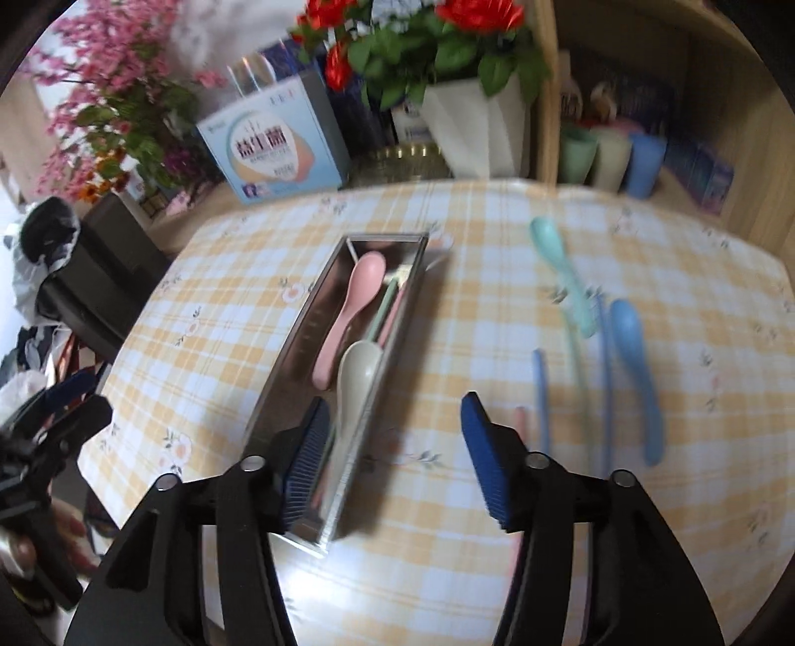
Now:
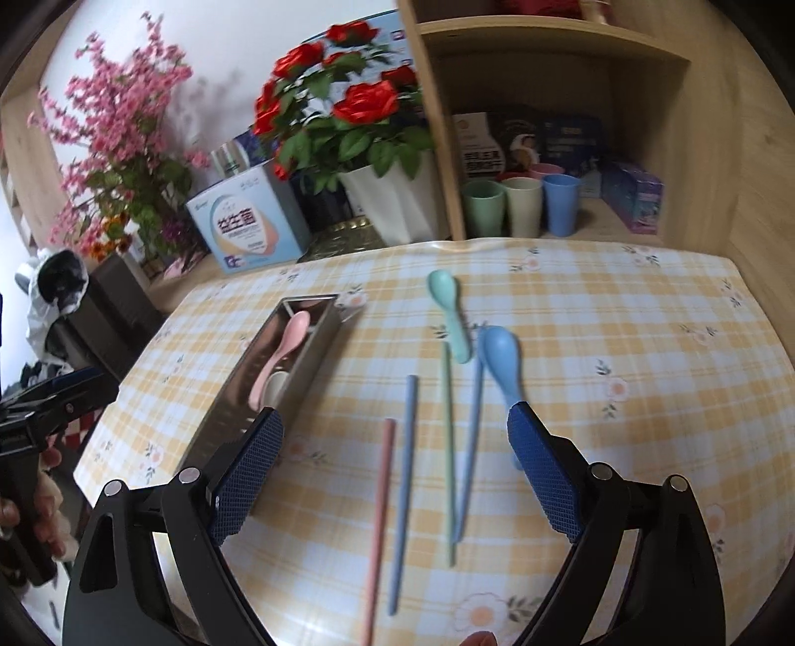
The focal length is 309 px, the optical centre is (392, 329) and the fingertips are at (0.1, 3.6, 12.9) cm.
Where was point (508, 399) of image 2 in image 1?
[641, 385]
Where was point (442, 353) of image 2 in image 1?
[563, 322]
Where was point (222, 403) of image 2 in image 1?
[279, 380]
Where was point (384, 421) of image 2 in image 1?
[513, 409]
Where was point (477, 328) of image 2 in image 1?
[592, 295]
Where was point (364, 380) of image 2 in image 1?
[475, 352]
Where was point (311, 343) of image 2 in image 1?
[404, 300]
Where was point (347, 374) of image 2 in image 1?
[449, 342]
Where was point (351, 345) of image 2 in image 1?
[446, 301]
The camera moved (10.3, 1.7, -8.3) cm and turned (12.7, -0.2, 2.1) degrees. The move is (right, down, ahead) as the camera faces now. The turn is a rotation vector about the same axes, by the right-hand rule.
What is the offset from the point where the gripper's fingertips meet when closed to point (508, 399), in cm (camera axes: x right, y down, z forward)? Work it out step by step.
In image 1: (641, 385)
Lens distortion: too large to triangulate
Depth ≈ 25.4 cm
Right of the camera ≈ 10.2 cm
Down from the camera ≈ 6.2 cm
Offset = (right, down, depth) − fingertips = (10.2, 6.2, 25.4) − (0.1, 3.6, 12.9) = (10.1, 2.6, 12.5) cm
Between the fingers? no
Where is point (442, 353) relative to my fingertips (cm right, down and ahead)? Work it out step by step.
In image 1: (563, 322)
Lens distortion: too large to triangulate
Depth ≈ 32.5 cm
Right of the camera = (x − centre x) × depth ÷ focal length = (442 − 392) × 32.5 ÷ 309 = 5.3 cm
Down from the camera = (y − centre y) × depth ÷ focal length = (353 − 329) × 32.5 ÷ 309 = 2.5 cm
Offset = (right, down, depth) − fingertips = (5.3, 2.5, 32.5) − (0.1, 3.6, 12.9) = (5.2, -1.1, 19.6) cm
Between the fingers? no
